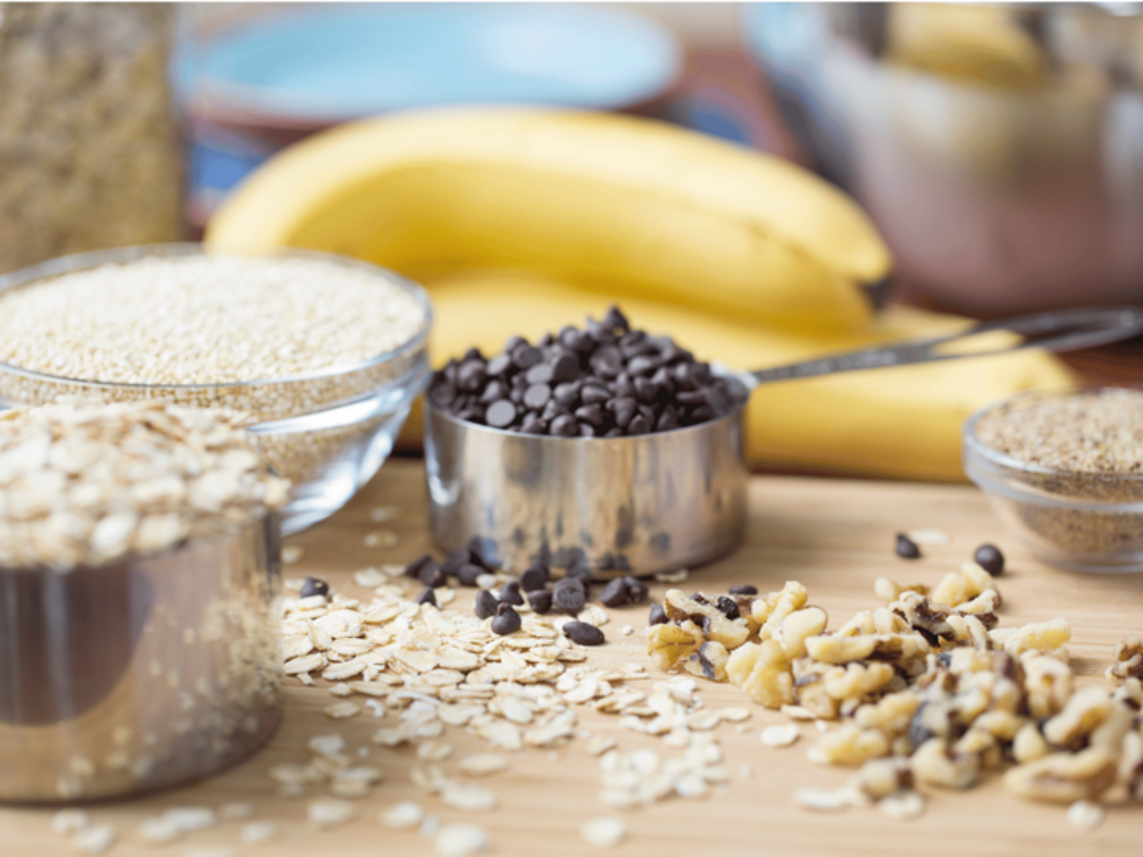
Operator: Give me the range from the camera to the surface at <956, 737>. Use centimetres. Number only.
Robot: 31.7
Operator: How do the walnut piece located at <1064, 776> and the bunch of ripe bananas compare, which is closer to the camera?
Robot: walnut piece
Operator: What depth would a depth sensor at the camera report for the surface at <638, 681>? Use centimetres. Number only.
Robot: 34.4
Operator: What is the depth value of the surface at <137, 295>? Use centimetres. Number only.
Robot: 39.7
Operator: What distance separates the surface at <410, 78> from the camera? Use centimetres. Number only.
Robot: 58.7
